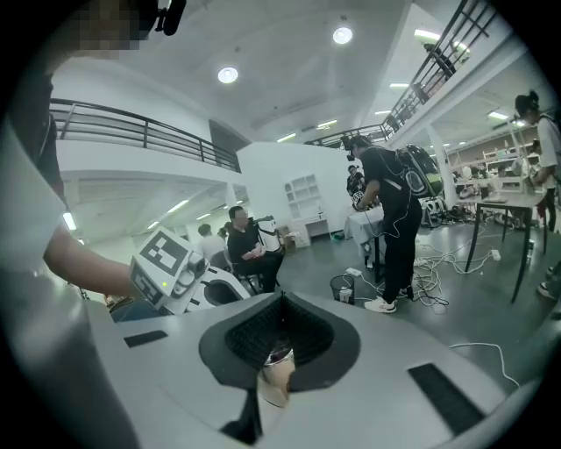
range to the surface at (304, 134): 720.6 cm
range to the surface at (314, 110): 543.9 cm
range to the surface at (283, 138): 715.2 cm
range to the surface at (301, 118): 595.4 cm
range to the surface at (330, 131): 707.1 cm
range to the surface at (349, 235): 185.9 cm
